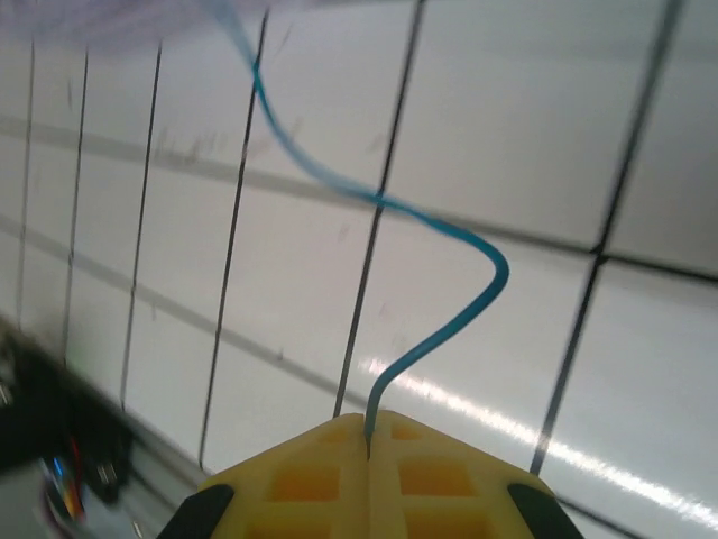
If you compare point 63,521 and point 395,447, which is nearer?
point 395,447

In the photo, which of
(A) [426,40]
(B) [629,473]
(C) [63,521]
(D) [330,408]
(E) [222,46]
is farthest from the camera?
(C) [63,521]

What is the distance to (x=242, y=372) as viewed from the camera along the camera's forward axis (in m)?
0.28

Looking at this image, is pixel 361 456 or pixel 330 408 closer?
pixel 361 456

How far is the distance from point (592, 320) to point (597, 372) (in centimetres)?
2.0

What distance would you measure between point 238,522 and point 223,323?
0.24m

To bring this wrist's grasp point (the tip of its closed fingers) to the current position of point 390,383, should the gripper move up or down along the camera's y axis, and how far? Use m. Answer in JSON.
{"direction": "down", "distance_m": 0.019}

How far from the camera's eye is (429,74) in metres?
0.20

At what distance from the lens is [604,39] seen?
0.16 metres

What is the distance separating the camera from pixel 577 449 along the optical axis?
175 millimetres

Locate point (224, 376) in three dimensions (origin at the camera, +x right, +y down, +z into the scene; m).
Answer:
(-0.086, 0.066, 0.286)

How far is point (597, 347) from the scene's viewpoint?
16.9 centimetres

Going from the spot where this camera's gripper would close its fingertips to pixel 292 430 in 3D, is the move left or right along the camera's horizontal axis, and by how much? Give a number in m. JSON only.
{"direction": "left", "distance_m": 0.041}

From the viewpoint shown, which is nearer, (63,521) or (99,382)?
(99,382)

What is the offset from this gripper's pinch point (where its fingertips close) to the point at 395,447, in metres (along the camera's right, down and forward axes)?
(0.004, -0.005, -0.019)

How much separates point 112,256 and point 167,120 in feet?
0.40

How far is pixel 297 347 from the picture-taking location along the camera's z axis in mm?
251

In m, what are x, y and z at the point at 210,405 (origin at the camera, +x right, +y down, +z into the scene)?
(-0.099, 0.088, 0.295)

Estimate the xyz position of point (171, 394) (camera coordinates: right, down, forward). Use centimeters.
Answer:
(-13.6, 8.7, 31.9)

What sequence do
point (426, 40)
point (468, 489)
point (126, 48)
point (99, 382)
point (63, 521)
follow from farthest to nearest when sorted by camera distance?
point (63, 521) > point (99, 382) > point (126, 48) > point (426, 40) > point (468, 489)

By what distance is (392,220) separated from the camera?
0.705ft

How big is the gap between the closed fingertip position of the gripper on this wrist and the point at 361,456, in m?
0.02

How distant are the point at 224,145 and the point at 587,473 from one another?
256 millimetres

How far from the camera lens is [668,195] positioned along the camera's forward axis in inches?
6.10

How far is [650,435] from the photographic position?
6.35 inches

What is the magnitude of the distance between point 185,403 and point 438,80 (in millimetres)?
263

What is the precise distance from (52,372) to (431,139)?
0.42 m
